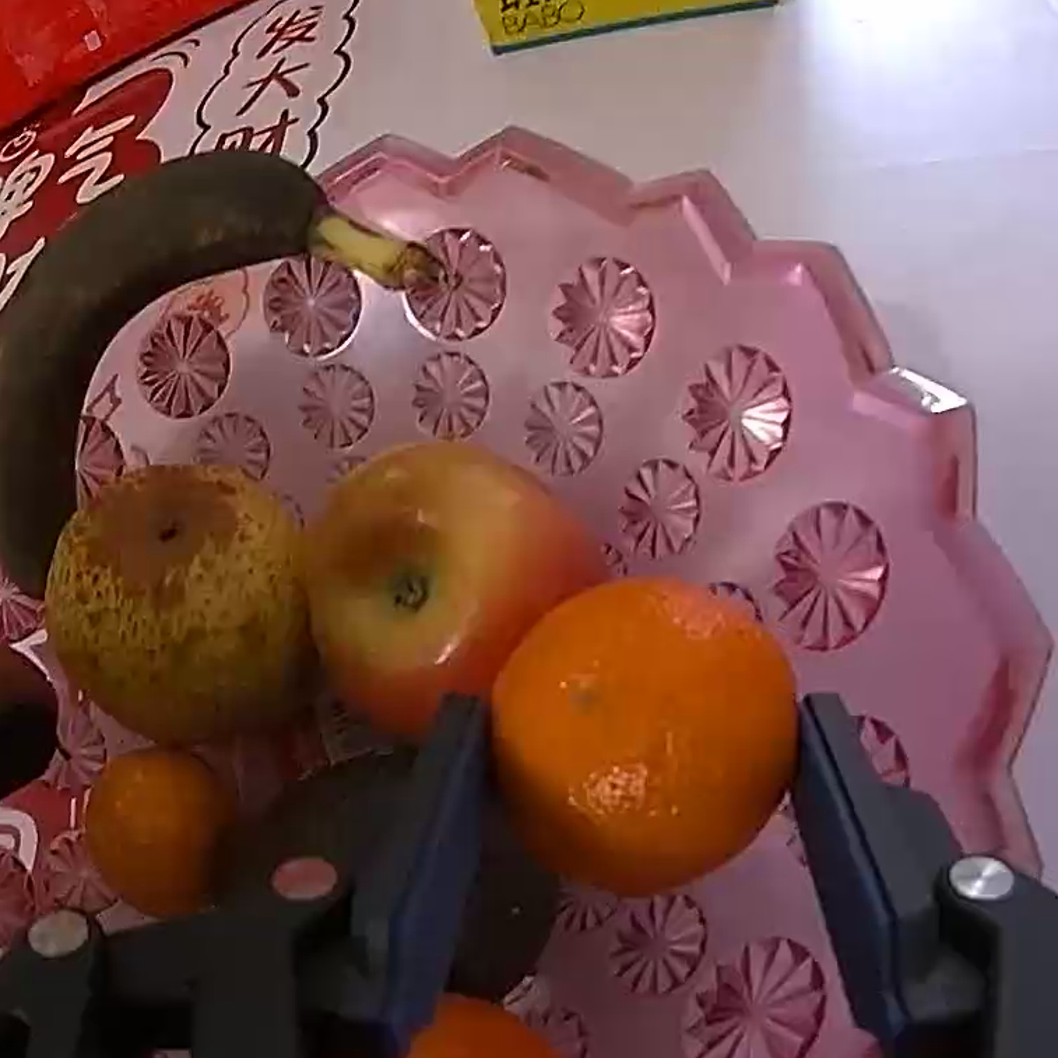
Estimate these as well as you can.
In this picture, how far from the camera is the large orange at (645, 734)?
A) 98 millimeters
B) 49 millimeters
A
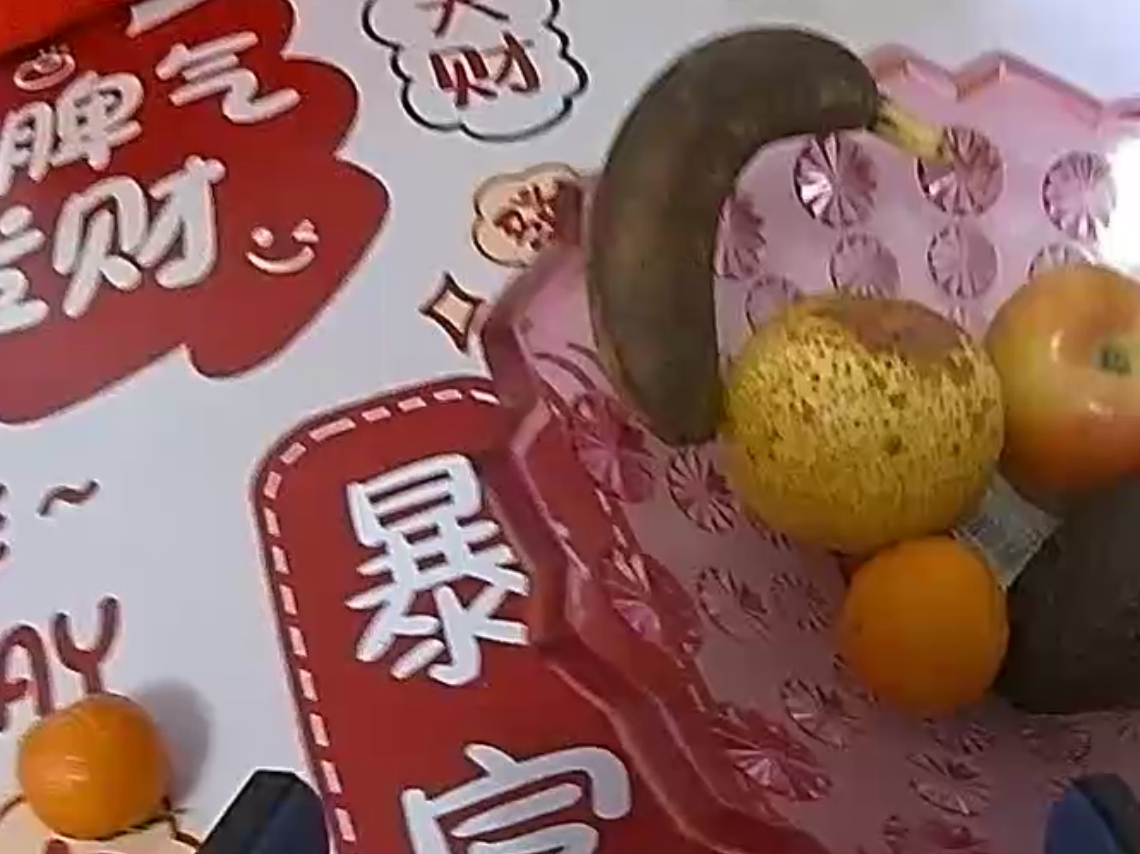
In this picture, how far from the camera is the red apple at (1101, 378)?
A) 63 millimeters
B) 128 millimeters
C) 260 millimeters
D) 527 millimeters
C
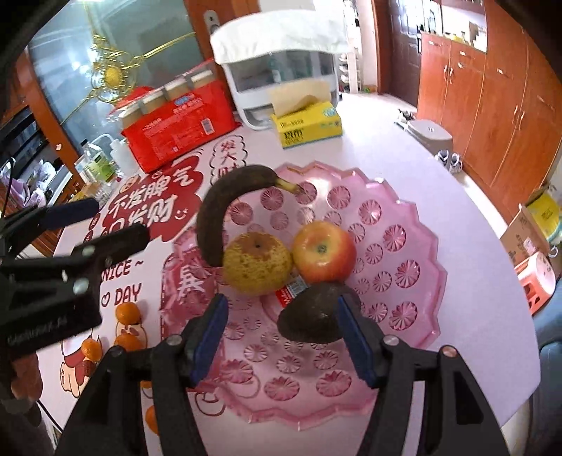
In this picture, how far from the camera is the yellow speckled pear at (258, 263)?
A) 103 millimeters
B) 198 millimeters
B
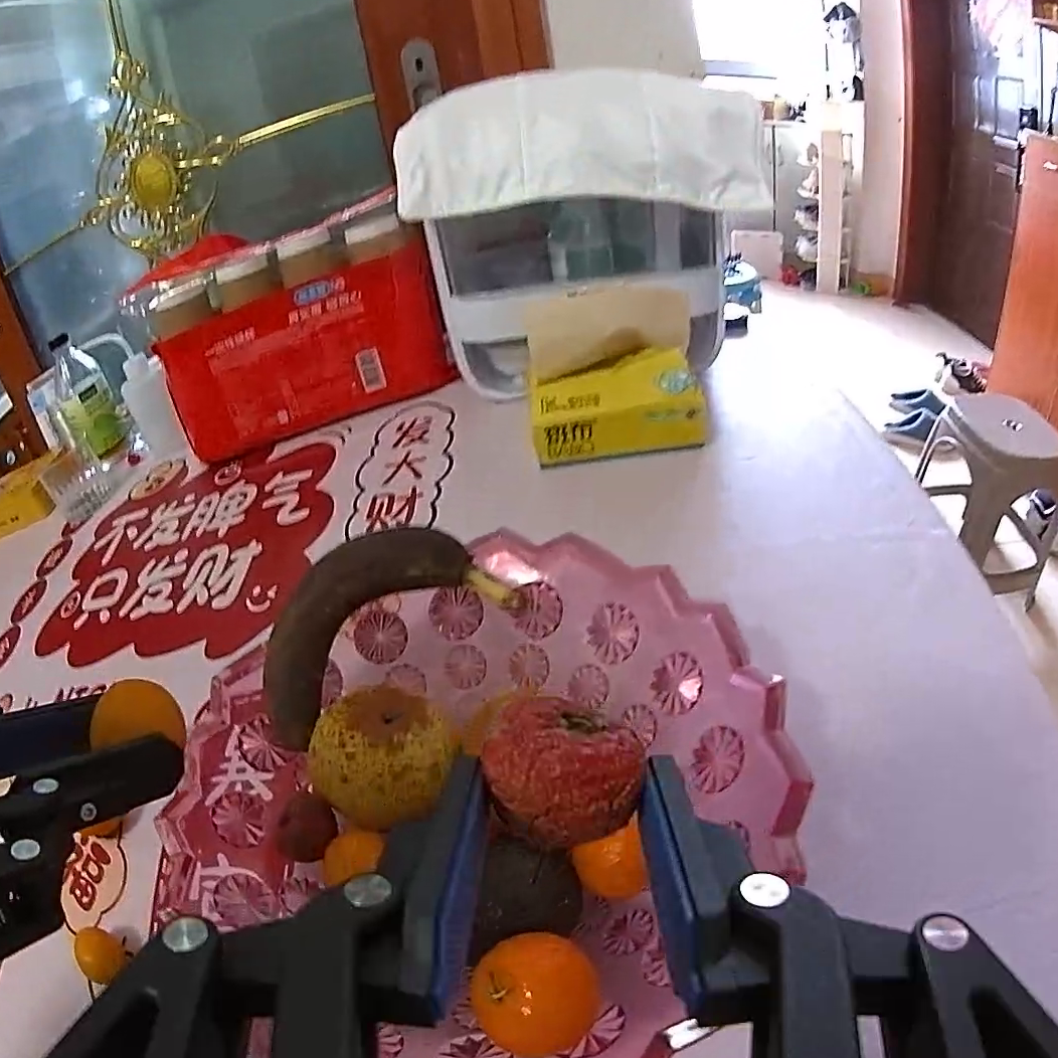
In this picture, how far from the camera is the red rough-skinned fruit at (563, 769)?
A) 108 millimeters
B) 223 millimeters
A
